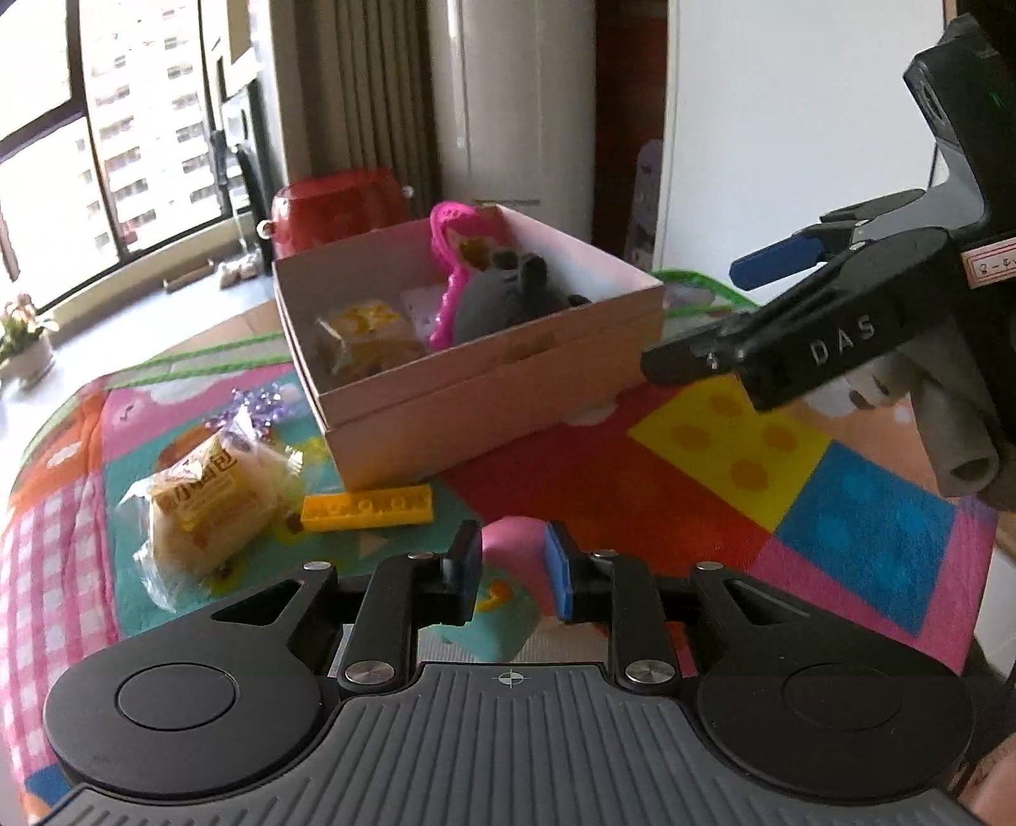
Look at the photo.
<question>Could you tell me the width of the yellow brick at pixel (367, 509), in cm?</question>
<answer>Maybe 1.8 centimetres.</answer>
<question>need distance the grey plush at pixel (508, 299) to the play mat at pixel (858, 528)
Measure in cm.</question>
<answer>Straight line: 22.0 centimetres.</answer>
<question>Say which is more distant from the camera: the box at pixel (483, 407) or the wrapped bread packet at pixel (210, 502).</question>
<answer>the box</answer>
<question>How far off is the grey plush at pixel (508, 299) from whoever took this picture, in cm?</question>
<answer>It's roughly 23.8 centimetres from the lens.</answer>
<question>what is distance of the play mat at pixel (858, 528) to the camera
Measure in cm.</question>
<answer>Roughly 19.5 centimetres from the viewpoint.</answer>
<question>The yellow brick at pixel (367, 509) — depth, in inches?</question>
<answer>Close to 8.2 inches.</answer>
